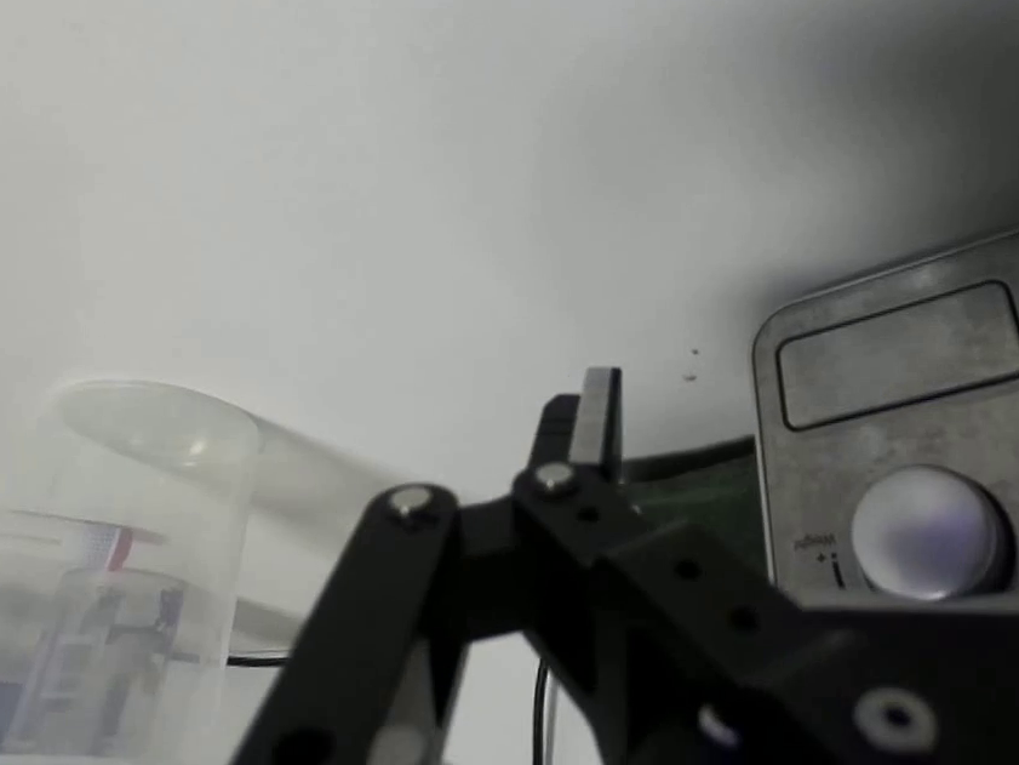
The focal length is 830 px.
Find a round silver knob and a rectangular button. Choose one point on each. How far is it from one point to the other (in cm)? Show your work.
Round silver knob: pixel (929, 530), depth ~ 17.3 cm
Rectangular button: pixel (934, 348), depth ~ 20.4 cm
Difference across the image ~ 3.9 cm
Depth difference = 20.4 - 17.3 = 3.1 cm
Distance = sqrt(difference across the image**2 + depth difference**2) = sqrt(3.9**2 + 3.1**2) = 5.0 cm
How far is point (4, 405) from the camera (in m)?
0.307
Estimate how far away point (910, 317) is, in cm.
21.1
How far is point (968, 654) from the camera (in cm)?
8.5
